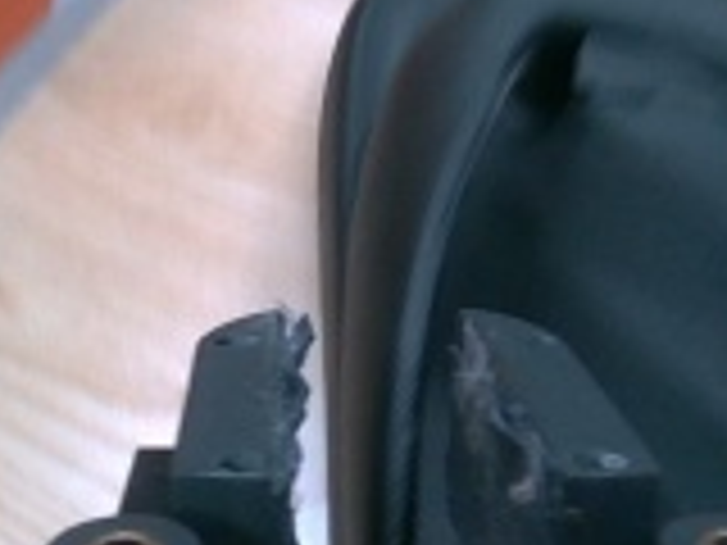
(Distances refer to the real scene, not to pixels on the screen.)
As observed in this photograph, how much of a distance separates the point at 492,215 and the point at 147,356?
7.3 cm

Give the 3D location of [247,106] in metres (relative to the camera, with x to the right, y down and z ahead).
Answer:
(-0.027, -0.037, 0.227)

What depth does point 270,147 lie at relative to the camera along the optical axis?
0.718 ft

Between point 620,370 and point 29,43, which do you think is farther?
point 29,43

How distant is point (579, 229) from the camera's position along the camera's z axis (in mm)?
194

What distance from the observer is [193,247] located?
8.01 inches

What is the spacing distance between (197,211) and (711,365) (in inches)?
4.16

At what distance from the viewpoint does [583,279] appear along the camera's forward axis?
0.19 metres

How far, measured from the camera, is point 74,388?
0.607ft

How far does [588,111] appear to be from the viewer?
0.687 ft

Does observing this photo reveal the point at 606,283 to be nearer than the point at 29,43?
Yes

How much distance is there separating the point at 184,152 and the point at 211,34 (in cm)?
3.9

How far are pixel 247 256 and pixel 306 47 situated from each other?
62mm

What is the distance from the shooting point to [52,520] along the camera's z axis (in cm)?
16.9

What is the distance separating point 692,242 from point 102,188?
122 millimetres

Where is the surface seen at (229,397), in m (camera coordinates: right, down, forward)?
(-0.012, 0.011, 0.087)

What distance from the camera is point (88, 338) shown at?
19.2cm

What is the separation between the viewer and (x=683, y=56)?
21.0 centimetres

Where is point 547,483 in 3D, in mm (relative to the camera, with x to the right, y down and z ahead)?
(14, 16, 75)

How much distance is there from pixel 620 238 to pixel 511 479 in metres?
0.12
